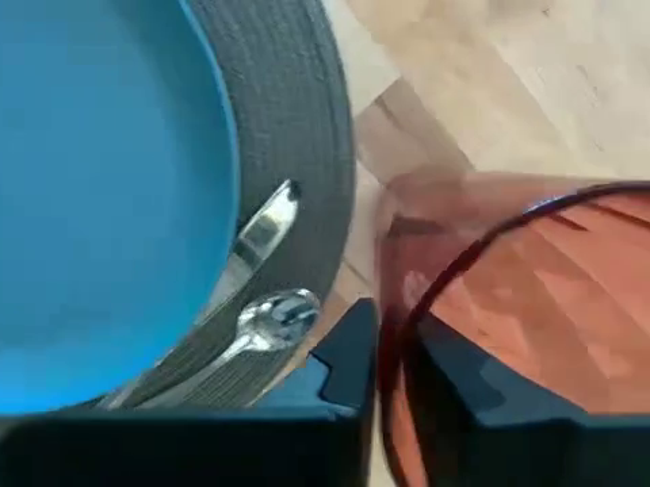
Looking at pixel (500, 52) and pixel (57, 371), the camera sits closer to pixel (500, 52).
Along the camera's viewing axis, pixel (289, 98) is 222 mm out.
In this image, the depth of pixel (392, 125) is roughly 227 mm.
